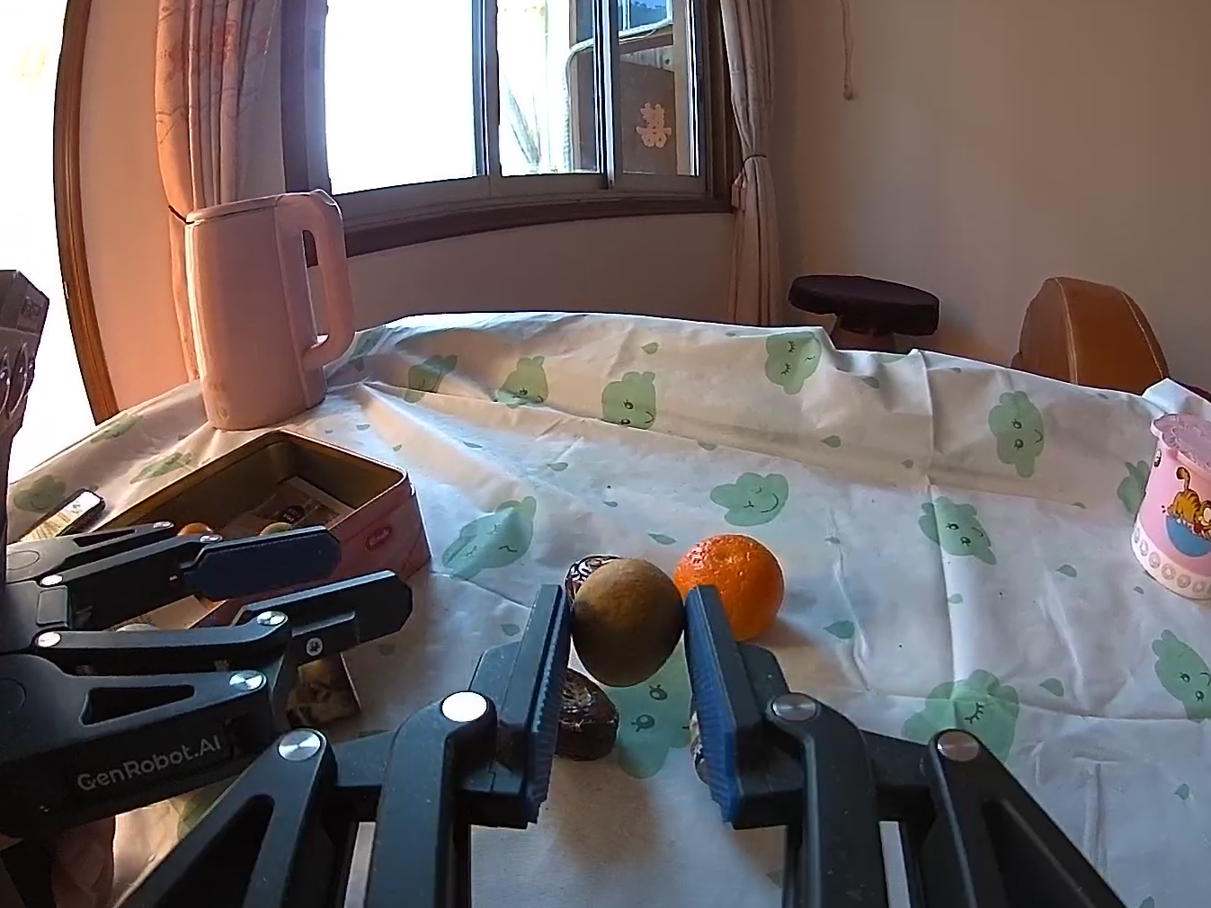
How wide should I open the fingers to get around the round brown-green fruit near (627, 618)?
27 millimeters.
